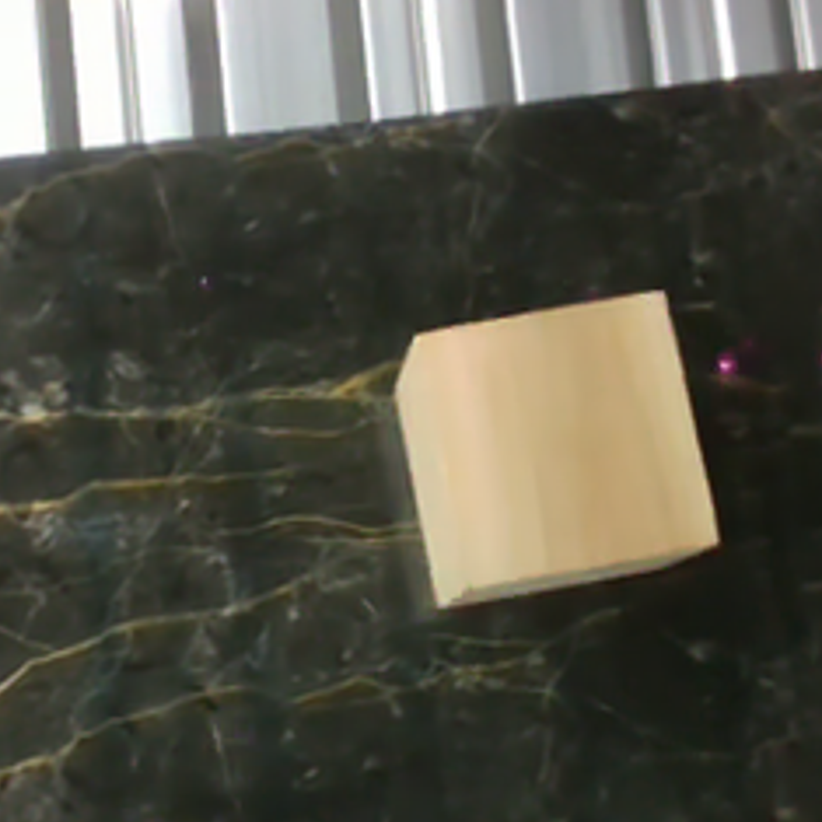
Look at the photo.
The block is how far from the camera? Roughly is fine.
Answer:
0.36 m
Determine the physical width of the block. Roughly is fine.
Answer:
0.07 m
